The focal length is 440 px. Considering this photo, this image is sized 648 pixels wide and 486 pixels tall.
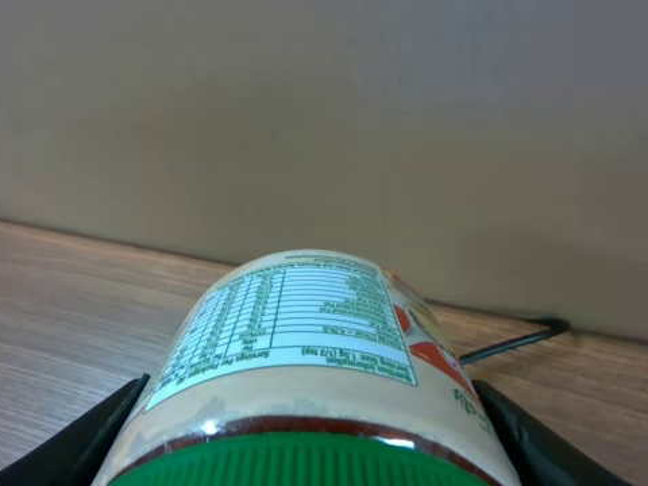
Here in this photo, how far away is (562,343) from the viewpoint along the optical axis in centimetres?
26.3

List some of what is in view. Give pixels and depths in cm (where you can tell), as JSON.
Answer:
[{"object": "jar", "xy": [308, 343], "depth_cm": 7.0}, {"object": "black cable", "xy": [510, 342]}]

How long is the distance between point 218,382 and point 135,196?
0.867 ft

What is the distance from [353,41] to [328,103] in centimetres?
3.1

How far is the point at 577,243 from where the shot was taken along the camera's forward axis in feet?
0.668

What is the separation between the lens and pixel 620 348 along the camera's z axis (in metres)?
0.256

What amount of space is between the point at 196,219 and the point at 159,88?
109 millimetres

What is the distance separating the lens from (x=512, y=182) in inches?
7.32

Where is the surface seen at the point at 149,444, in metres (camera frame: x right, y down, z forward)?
(-0.024, 0.028, 0.060)

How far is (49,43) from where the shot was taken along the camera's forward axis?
0.203 metres

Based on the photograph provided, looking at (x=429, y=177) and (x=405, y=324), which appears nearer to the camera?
(x=405, y=324)

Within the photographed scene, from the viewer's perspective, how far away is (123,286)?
333 mm

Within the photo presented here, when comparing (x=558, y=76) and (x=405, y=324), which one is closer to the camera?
(x=405, y=324)

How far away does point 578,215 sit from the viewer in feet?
0.621

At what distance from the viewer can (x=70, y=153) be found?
10.96 inches

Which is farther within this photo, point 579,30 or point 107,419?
point 579,30

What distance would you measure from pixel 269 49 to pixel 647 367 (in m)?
0.261

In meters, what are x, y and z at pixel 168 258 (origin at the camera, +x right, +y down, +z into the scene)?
(-0.124, 0.012, 0.345)
